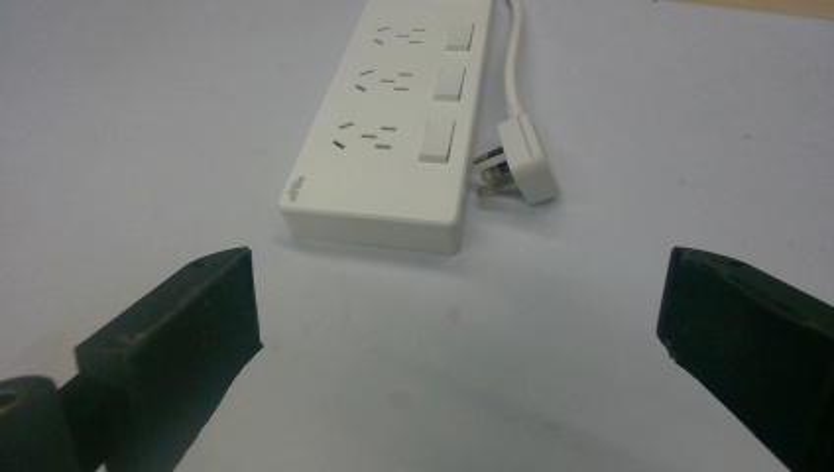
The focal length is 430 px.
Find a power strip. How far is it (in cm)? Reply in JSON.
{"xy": [374, 191], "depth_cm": 19.9}
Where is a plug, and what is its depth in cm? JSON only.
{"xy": [522, 174], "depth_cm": 19.0}
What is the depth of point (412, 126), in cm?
22.0
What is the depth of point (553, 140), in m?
0.24
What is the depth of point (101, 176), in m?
0.26
